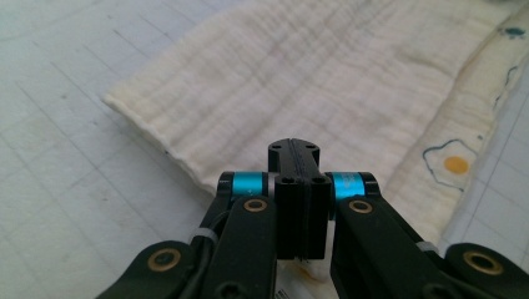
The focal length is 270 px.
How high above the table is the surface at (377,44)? about 0.0 centimeters
